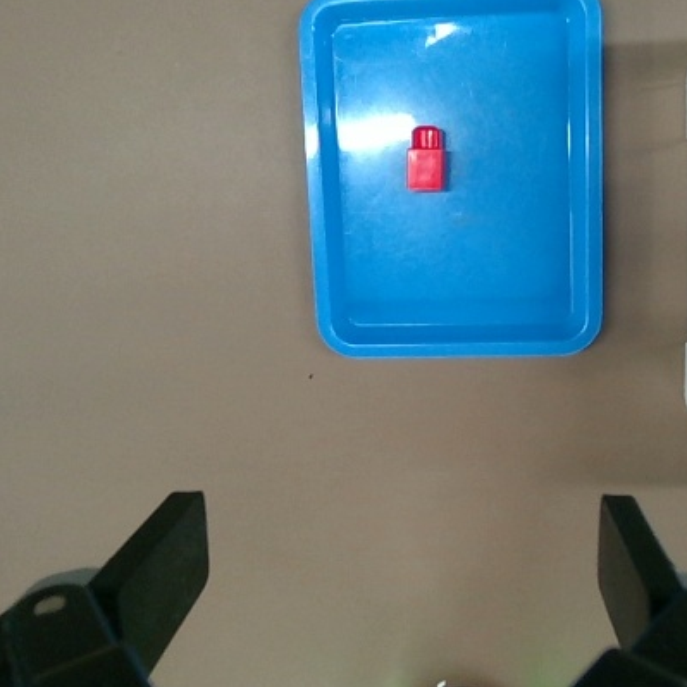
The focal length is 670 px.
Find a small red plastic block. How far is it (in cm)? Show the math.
Pixel: (426, 155)
Edges: (426, 126), (426, 190)
Span in the image = 190 - 126 = 64 px
Actual span ≈ 5.7 cm
Depth = focal length · actual span / span in the image = 670 · 5.7 / 64 = 59.7 cm
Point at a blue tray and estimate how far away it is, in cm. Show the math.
Pixel: (482, 266)
Edges: (308, 169), (601, 165)
Span in the image = √((601 - 308)² + (169 - 165)²) = 293 px
Actual span ≈ 26.3 cm
Depth = focal length · actual span / span in the image = 670 · 26.3 / 293 = 60.1 cm
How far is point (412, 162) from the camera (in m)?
0.59
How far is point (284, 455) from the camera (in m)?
0.68
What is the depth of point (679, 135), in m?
0.60
